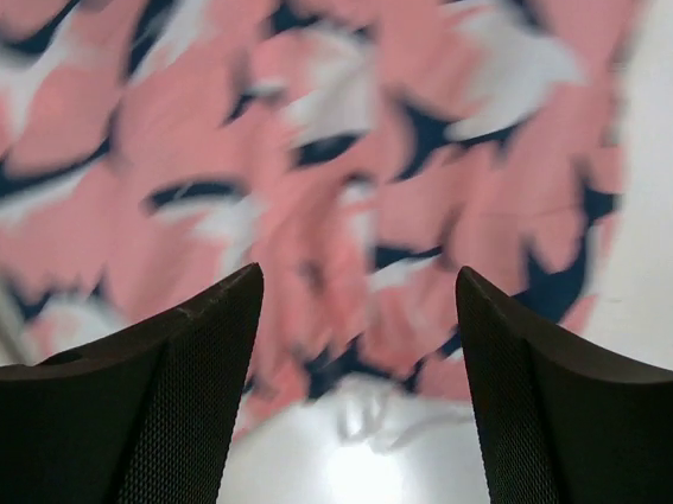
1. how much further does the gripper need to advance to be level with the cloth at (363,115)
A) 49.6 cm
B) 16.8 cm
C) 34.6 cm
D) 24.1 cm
B
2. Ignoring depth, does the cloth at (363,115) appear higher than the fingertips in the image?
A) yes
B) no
A
